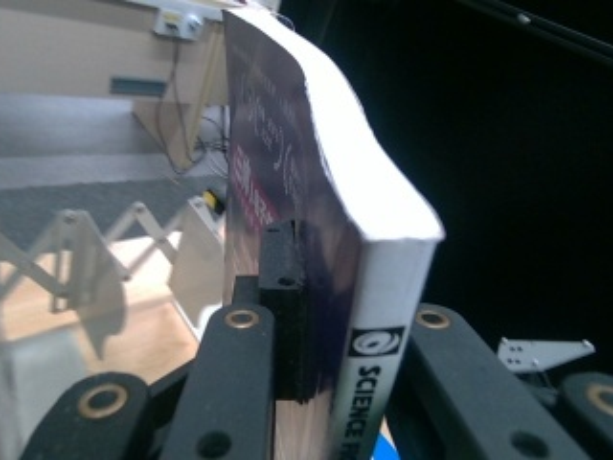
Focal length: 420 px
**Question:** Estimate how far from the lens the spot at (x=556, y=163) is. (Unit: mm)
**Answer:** I'd say 1132 millimeters.

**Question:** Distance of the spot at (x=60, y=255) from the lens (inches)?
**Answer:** 14.7 inches.

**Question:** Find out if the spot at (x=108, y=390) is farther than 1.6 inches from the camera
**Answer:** Yes

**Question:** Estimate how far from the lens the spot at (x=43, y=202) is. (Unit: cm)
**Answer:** The depth is 139.5 centimeters.

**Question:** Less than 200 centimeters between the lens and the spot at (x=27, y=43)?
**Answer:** Yes

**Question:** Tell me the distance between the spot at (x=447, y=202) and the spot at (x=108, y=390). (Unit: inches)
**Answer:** Looks like 54.7 inches.

